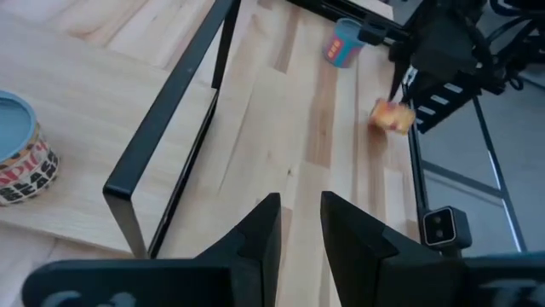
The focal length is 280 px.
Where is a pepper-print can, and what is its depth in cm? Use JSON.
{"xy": [29, 159], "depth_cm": 18.4}
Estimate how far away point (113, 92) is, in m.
0.282
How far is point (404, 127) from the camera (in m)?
0.425
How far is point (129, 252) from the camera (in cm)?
21.6
